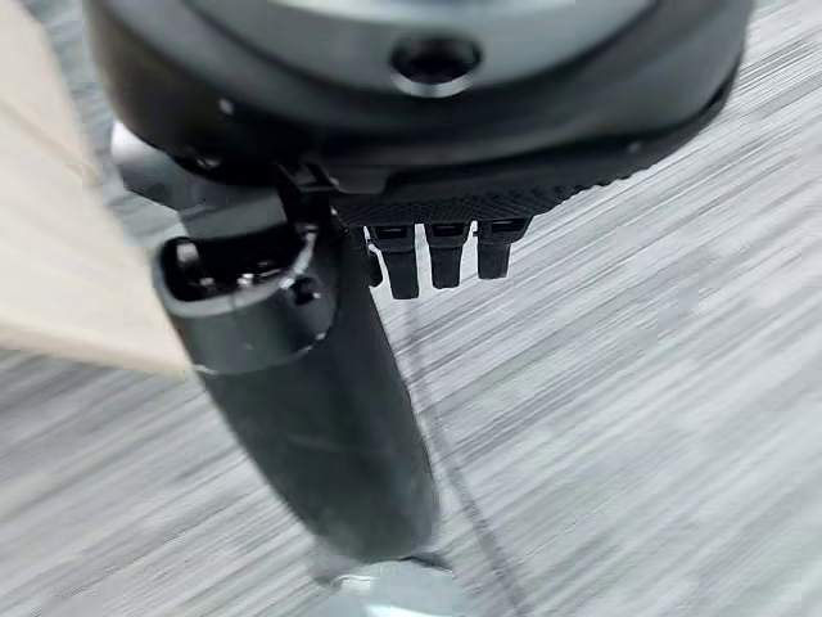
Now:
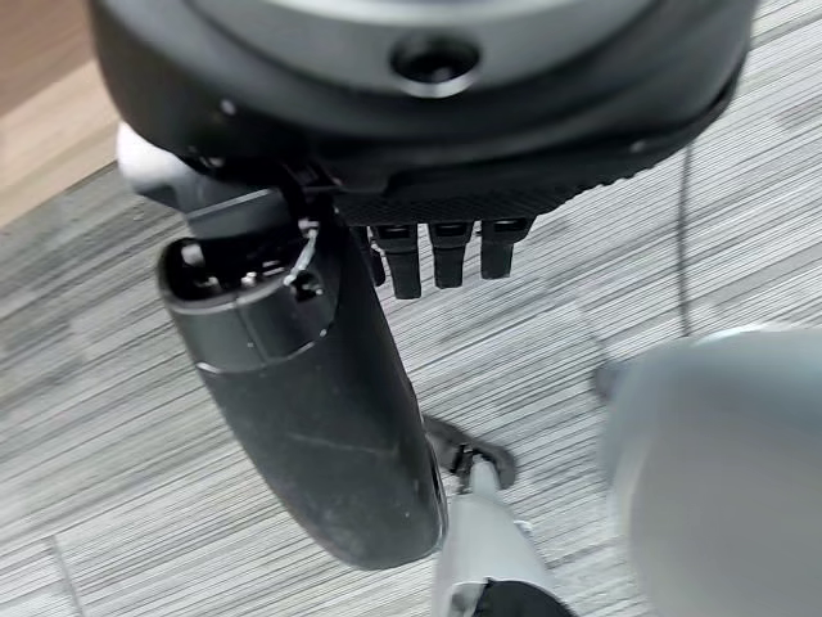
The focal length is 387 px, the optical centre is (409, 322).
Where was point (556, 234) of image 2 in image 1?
hidden
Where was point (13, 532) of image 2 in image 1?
out of view
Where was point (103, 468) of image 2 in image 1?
out of view
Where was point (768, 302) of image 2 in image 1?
[490, 410]
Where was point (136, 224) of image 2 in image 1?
out of view
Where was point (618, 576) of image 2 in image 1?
out of view
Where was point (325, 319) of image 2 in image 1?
on the gripper
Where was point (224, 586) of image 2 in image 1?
out of view
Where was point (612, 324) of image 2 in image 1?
hidden
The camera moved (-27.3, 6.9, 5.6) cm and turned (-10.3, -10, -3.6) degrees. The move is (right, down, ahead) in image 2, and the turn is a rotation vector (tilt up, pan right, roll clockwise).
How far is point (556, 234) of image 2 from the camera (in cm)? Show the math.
Match in image 1: hidden, so can't triangulate
Depth by eye ~ 58.4 cm
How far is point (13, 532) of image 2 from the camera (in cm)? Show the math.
Match in image 1: out of view, so can't triangulate
Depth by eye ~ 70.5 cm
